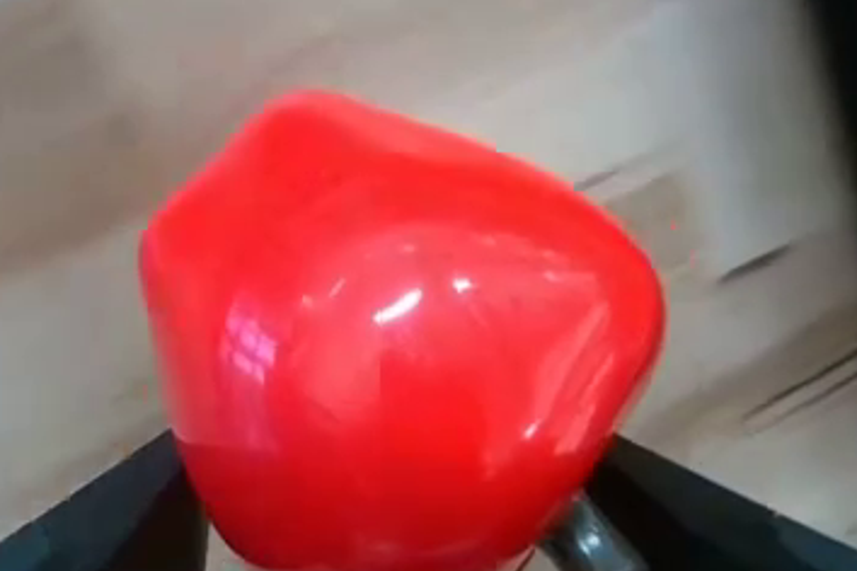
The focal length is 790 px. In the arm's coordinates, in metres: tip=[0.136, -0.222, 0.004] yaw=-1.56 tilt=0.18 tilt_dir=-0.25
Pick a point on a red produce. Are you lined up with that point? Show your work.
Red produce: at (403, 354)
Where the gripper would land: (393, 455)
Gap right in the picture ≈ -0.004 m
Gap up in the picture ≈ 0.021 m
Picture right, in the arm's axes = (cos(yaw), sin(yaw)) = (cos(-1.56), sin(-1.56)) = (0.011, -1.000)
Picture up, in the arm's axes = (-sin(yaw), cos(yaw)) = (1.000, 0.011)
Move = gap right × picture right + gap up × picture up = -0.004 × (0.011, -1.000) + 0.021 × (1.000, 0.011) = (0.021, 0.004) m
Goal = tip + move = (0.136, -0.222) + (0.021, 0.004) = (0.157, -0.218) m
Length of the move = √(0.021² + 0.004²) = 0.021 m
Lined up (within 0.02 m)? 0.021 ≥ 0.02, so no
